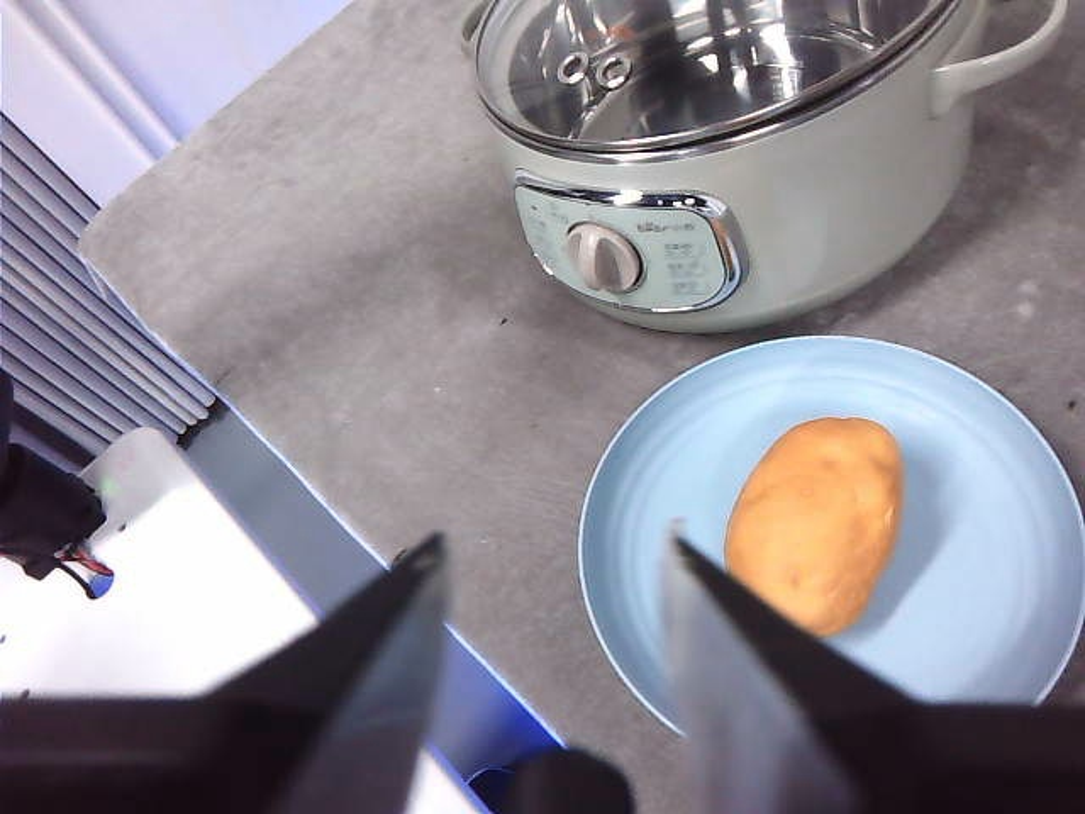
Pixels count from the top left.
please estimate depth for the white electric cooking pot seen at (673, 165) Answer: 31 cm
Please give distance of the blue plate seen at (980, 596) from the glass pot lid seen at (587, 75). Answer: 34 cm
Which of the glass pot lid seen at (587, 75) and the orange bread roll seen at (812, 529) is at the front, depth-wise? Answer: the orange bread roll
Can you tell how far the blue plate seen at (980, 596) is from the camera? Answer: 31 cm
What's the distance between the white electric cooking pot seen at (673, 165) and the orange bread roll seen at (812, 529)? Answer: 16 cm
